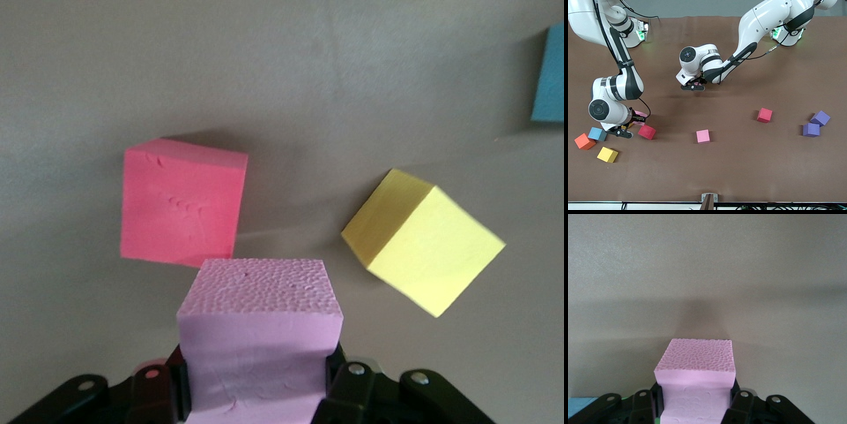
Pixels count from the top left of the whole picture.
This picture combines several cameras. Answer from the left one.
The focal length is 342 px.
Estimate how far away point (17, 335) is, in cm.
26.3
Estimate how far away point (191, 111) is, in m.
0.223
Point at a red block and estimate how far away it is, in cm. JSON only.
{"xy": [181, 202], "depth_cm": 18.2}
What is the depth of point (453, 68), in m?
0.225
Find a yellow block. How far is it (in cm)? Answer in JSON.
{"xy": [423, 240], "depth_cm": 19.8}
